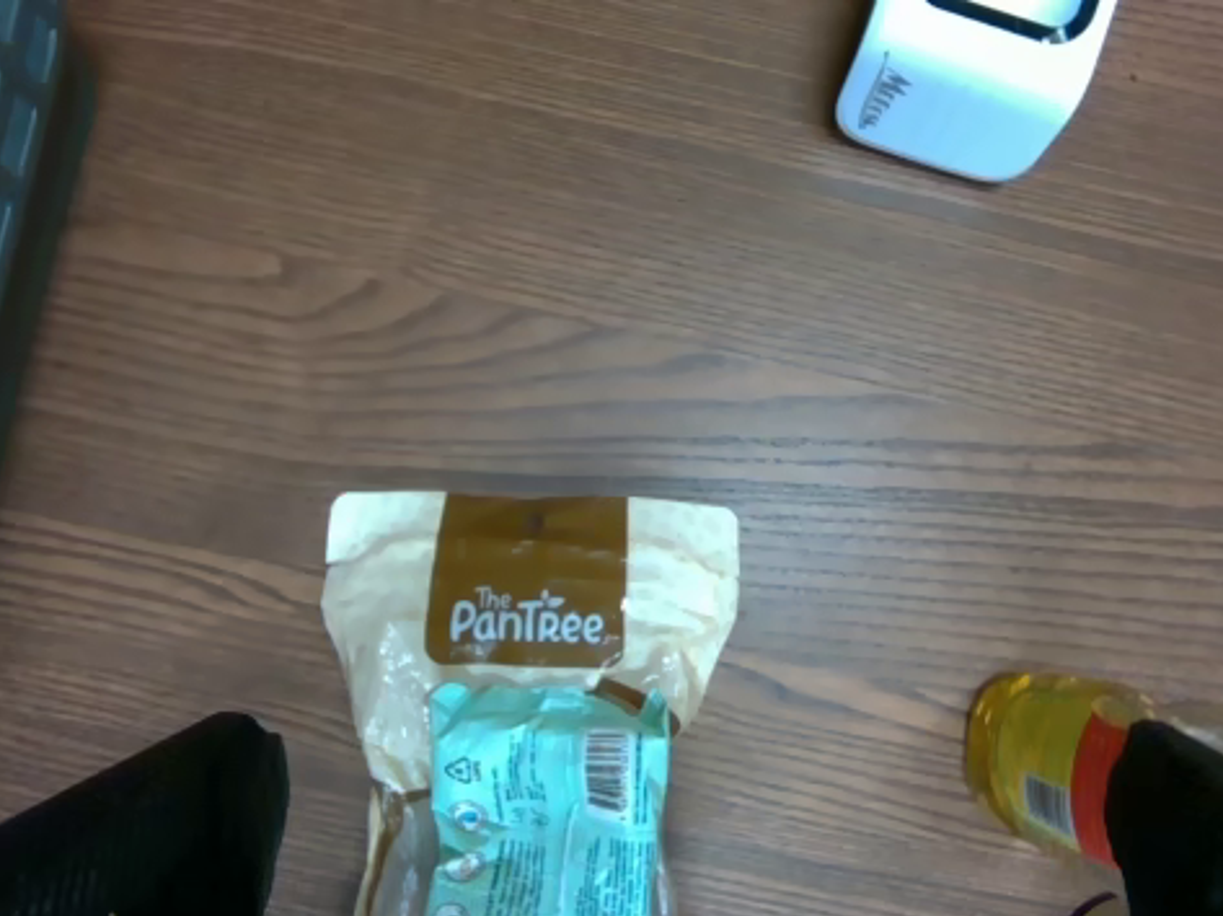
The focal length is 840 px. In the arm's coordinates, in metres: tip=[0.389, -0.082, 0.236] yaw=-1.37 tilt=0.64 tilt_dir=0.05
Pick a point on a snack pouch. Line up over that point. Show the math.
Snack pouch: pixel (531, 611)
Where the gripper would land: (609, 663)
Error right in the image ≈ -0.028 m
Error up in the image ≈ 0.018 m
Image right, in the arm's axes = (cos(yaw), sin(yaw)) = (cos(-1.37), sin(-1.37)) = (0.199, -0.980)
Image up, in the arm's axes = (-sin(yaw), cos(yaw)) = (0.980, 0.199)
Move = error right × image right + error up × image up = -0.028 × (0.199, -0.980) + 0.018 × (0.980, 0.199) = (0.012, 0.031) m
New position = tip + move = (0.389, -0.082) + (0.012, 0.031) = (0.401, -0.051) m
Length of the move = √(0.012² + 0.031²) = 0.033 m
Lined up to begin with (within 0.02 m)? 0.033 ≥ 0.02, so no
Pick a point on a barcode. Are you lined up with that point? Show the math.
Barcode: pixel (606, 741)
Where the gripper would land: (609, 663)
Error right in the image ≈ -0.002 m
Error up in the image ≈ -0.023 m
Image right, in the arm's axes = (cos(yaw), sin(yaw)) = (cos(-1.37), sin(-1.37)) = (0.199, -0.980)
Image up, in the arm's axes = (-sin(yaw), cos(yaw)) = (0.980, 0.199)
Move = error right × image right + error up × image up = -0.002 × (0.199, -0.980) + (-0.023) × (0.980, 0.199) = (-0.023, -0.003) m
New position = tip + move = (0.389, -0.082) + (-0.023, -0.003) = (0.366, -0.085) m
Length of the move = √((-0.023)² + (-0.003)²) = 0.023 m
Lined up (within 0.02 m)? 0.023 ≥ 0.02, so no
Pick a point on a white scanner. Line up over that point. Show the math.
White scanner: pixel (968, 78)
Where the gripper would land: (609, 663)
Error right in the image ≈ 0.131 m
Error up in the image ≈ 0.223 m
Image right, in the arm's axes = (cos(yaw), sin(yaw)) = (cos(-1.37), sin(-1.37)) = (0.199, -0.980)
Image up, in the arm's axes = (-sin(yaw), cos(yaw)) = (0.980, 0.199)
Move = error right × image right + error up × image up = 0.131 × (0.199, -0.980) + 0.223 × (0.980, 0.199) = (0.245, -0.084) m
New position = tip + move = (0.389, -0.082) + (0.245, -0.084) = (0.634, -0.166) m
Length of the move = √(0.245² + (-0.084)²) = 0.259 m
Lined up to begin with (within 0.02 m)? 0.259 ≥ 0.02, so no
